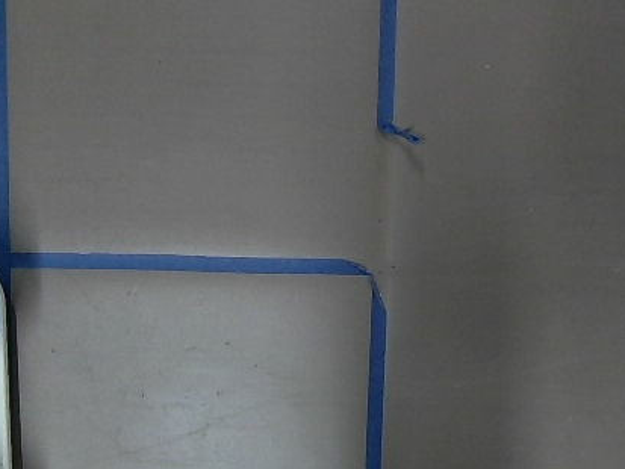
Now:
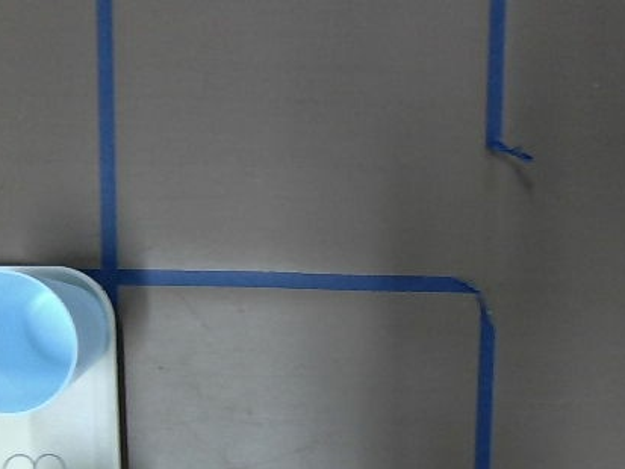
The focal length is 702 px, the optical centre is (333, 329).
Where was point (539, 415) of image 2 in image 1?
[431, 398]
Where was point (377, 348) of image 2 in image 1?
[269, 331]
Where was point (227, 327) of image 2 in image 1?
[119, 310]
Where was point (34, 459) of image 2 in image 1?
out of view
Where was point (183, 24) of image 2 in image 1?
[73, 7]
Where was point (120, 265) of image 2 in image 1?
[13, 248]
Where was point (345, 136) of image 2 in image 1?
[235, 119]
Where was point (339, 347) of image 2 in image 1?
[231, 330]
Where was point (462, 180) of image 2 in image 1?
[351, 163]
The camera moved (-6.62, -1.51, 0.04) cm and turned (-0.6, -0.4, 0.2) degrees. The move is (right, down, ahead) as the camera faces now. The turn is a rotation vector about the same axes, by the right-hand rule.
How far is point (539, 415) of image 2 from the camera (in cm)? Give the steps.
Same point in image 1: (431, 398)
Lens distortion: small
Corrected for the turn = (431, 398) rotated by (0.6, 0.4, -0.2) degrees = (436, 390)
Disparity in x = 436 - 539 = -103 px
Pixels from centre = 436 - 333 = 103 px
Depth = (focal length * move right - pixels from centre * move ahead) / disparity = (702 * (-6.62) - 103 * 0.04) / (-103) = (-4647.24 - 4.12) / (-103) = -4651.36 / (-103) = 45.2 cm
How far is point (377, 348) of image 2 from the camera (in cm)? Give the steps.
Same point in image 1: (269, 331)
Lens distortion: small
Corrected for the turn = (269, 331) rotated by (0.6, 0.4, -0.2) degrees = (274, 324)
Disparity in x = 274 - 377 = -103 px
Pixels from centre = 274 - 333 = -59 px
Depth = (focal length * move right - pixels from centre * move ahead) / disparity = (702 * (-6.62) - (-59) * 0.04) / (-103) = (-4647.24 - (-2.36)) / (-103) = -4644.88 / (-103) = 45.1 cm
